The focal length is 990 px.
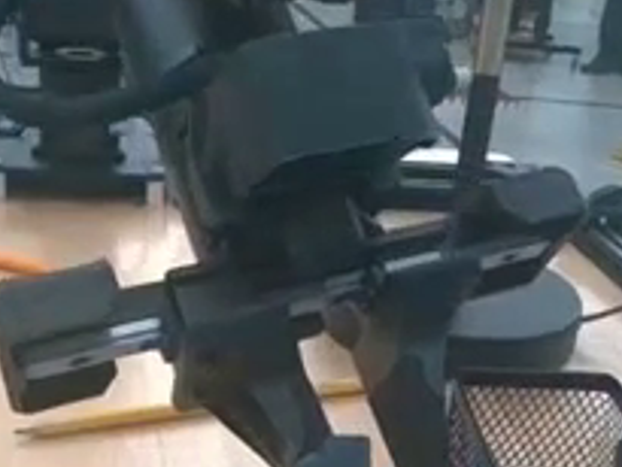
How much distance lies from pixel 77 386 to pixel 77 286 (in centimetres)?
4.0

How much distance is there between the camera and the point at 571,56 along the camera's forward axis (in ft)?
15.367

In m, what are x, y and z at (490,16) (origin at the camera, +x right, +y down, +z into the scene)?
(0.091, -0.108, 0.509)

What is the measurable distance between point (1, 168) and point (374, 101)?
0.487 meters

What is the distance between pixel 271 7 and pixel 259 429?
0.126m

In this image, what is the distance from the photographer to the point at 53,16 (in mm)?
659

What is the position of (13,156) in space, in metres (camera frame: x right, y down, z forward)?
(-0.206, -0.052, 0.721)

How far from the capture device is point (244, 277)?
28.5cm

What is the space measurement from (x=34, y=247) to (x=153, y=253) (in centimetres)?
7.1

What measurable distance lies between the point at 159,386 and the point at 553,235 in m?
0.226

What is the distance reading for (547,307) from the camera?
21.36 inches

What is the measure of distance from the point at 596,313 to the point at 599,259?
9.5 cm

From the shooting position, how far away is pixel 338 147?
26.5 centimetres

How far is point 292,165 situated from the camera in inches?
10.52

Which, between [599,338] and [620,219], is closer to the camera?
[599,338]

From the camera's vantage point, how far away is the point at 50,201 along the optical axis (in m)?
0.709

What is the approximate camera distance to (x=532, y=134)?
3620 mm

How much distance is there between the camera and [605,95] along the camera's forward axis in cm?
439.5

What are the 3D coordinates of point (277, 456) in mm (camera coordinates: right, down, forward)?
(-9, 65, 284)
